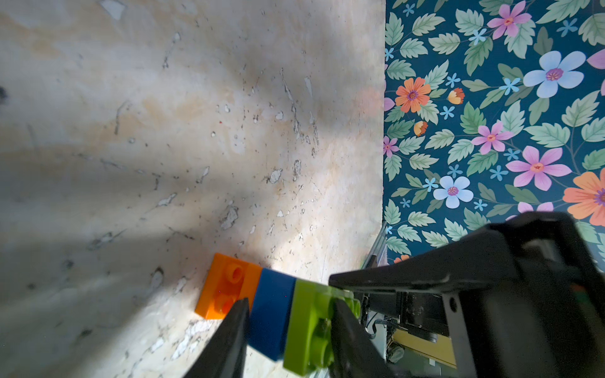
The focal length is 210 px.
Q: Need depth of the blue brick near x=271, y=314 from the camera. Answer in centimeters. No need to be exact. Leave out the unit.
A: 9
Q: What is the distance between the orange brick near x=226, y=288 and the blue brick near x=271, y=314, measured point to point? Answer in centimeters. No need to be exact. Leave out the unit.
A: 3
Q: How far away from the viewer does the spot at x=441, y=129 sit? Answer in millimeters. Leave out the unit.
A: 589
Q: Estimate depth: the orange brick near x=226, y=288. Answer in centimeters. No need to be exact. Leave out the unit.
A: 11
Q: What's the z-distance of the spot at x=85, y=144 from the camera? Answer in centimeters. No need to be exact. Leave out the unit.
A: 8
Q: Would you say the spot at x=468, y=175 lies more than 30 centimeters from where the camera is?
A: yes
